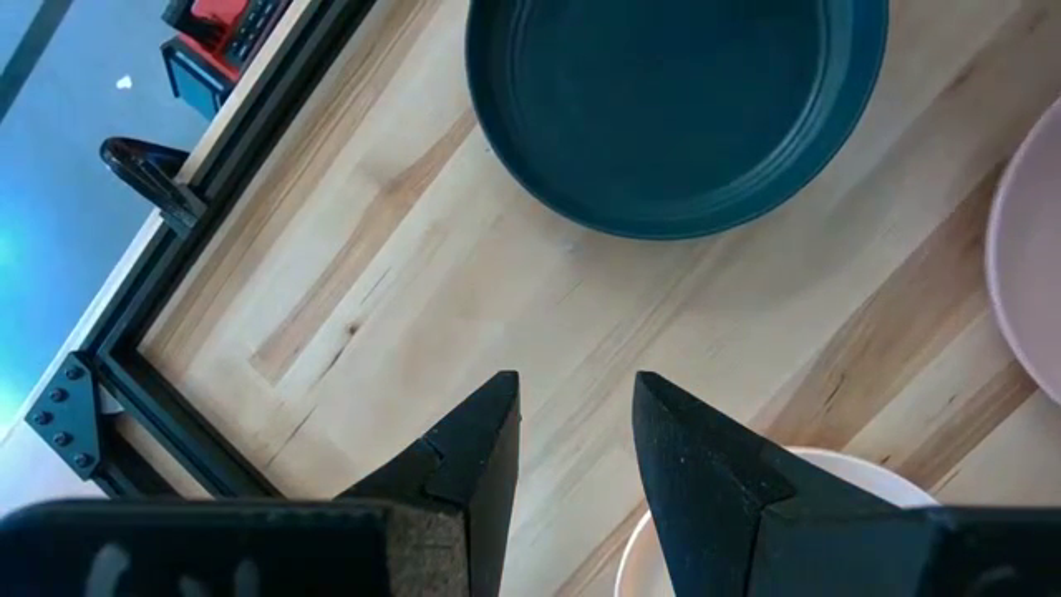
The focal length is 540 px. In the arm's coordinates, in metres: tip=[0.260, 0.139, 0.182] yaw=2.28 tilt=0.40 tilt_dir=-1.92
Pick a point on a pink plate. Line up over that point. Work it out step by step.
Pink plate: pixel (1025, 213)
Where the gripper would land: (623, 335)
Offset right in the picture ≈ 0.195 m
Offset up in the picture ≈ 0.063 m
Picture right, in the arm's axes = (cos(yaw), sin(yaw)) = (cos(2.28), sin(2.28)) = (-0.651, 0.759)
Picture up, in the arm's axes = (-sin(yaw), cos(yaw)) = (-0.759, -0.651)
Move = offset right · picture right + offset up · picture up = 0.195 · (-0.651, 0.759) + 0.063 · (-0.759, -0.651) = (-0.175, 0.107) m
Target = tip + move = (0.260, 0.139) + (-0.175, 0.107) = (0.085, 0.246) m
Distance to move = √((-0.175)² + 0.107²) = 0.205 m
Lined up to begin with (within 0.02 m)? 0.205 ≥ 0.02, so no
